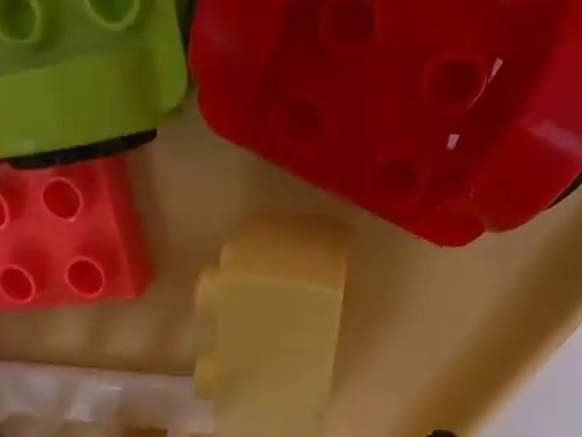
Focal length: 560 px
Between the surface at (127, 376) and the surface at (259, 400), the one that comes first in depth is the surface at (259, 400).
In this photo, of the surface at (101, 258) and the surface at (230, 114), the one closer to the camera is the surface at (230, 114).
Looking at the surface at (459, 92) and the surface at (44, 275), the camera sits closer to the surface at (459, 92).
Relative to the camera, the surface at (341, 71) sits at a depth of 8.2 centimetres.
The distance of the surface at (341, 71) from the surface at (230, 114) is about 1.9 centimetres.
